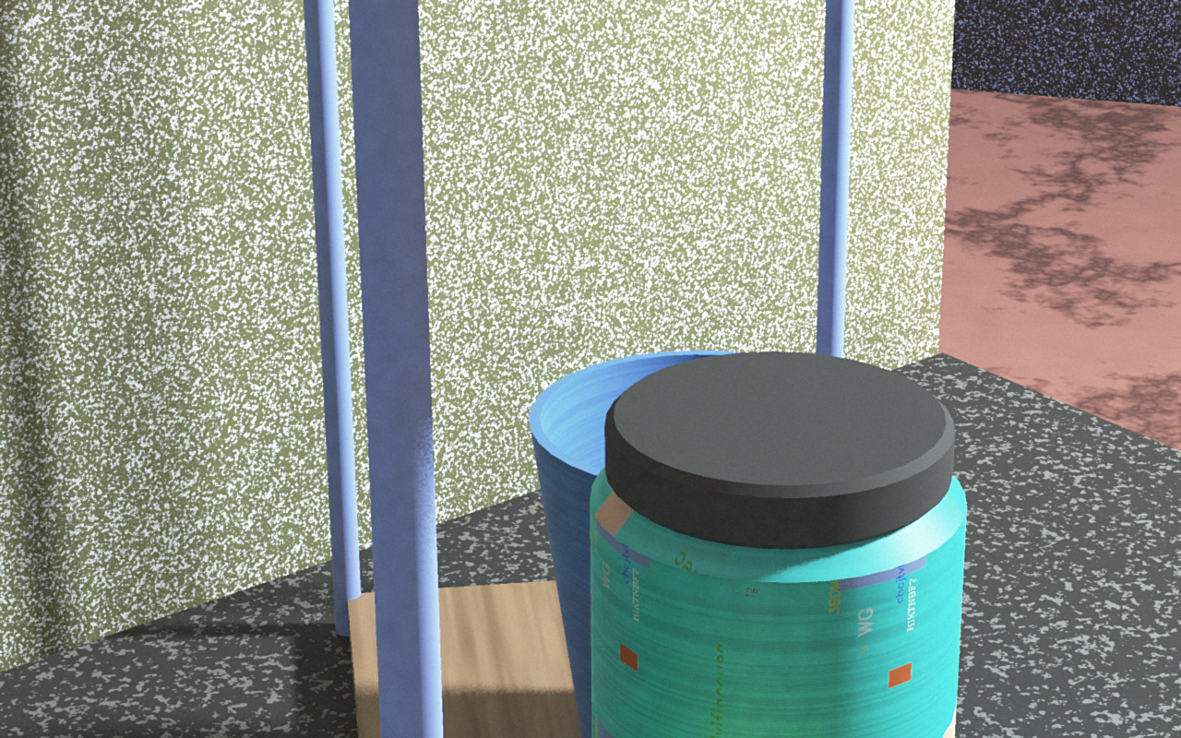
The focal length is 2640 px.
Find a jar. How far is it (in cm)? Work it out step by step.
Pixel: (776, 553)
Endpoints: (590, 544), (964, 544)
Size in pixels = 964 - 590 = 374 px
Actual size ≈ 8.2 cm
Depth = focal length × actual size / size in pixels = 2640 × 8.2 / 374 = 57.9 cm
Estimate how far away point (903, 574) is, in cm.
56.2
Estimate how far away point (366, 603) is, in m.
0.819
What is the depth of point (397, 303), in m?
0.329
